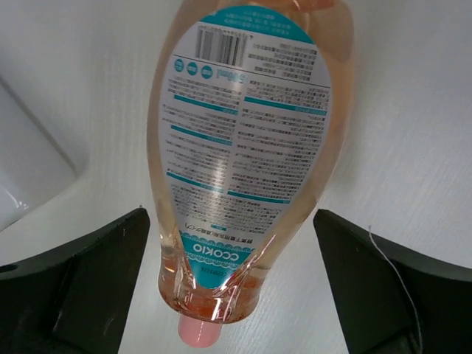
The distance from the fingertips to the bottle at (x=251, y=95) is 2.7 in.
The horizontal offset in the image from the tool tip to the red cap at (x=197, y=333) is 0.9 in left.
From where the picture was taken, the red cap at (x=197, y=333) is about 7.2 in away.
